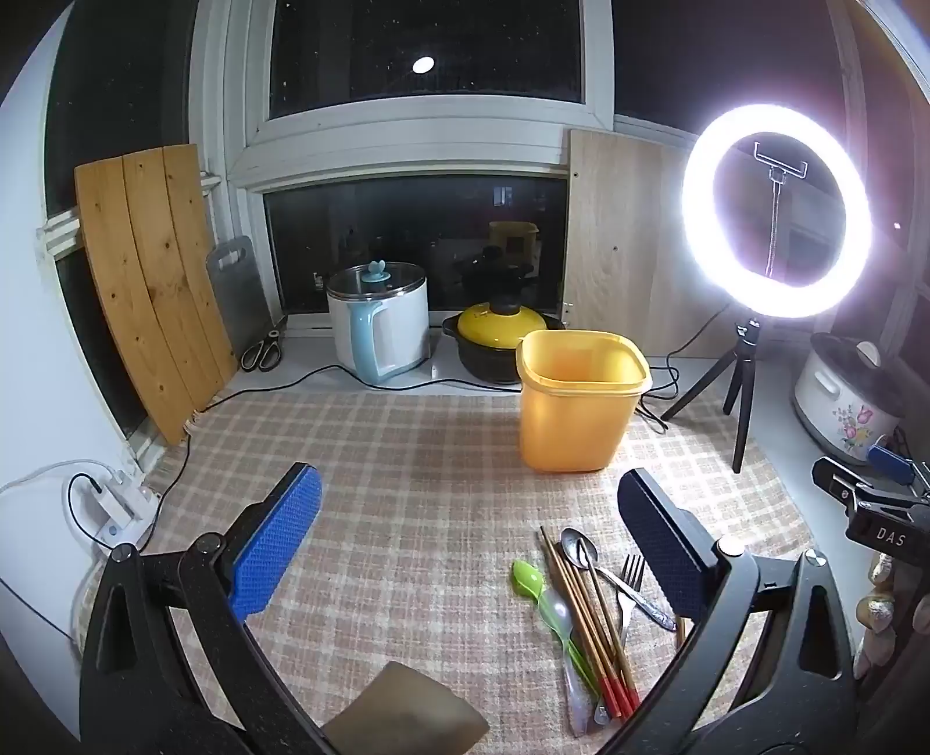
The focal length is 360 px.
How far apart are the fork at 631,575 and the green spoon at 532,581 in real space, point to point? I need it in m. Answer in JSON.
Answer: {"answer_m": 0.10}
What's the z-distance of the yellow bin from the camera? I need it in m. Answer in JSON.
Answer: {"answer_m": 0.34}
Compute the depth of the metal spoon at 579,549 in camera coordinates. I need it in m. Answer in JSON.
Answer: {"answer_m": 0.32}
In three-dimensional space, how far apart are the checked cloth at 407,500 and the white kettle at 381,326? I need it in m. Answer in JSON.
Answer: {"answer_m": 0.26}
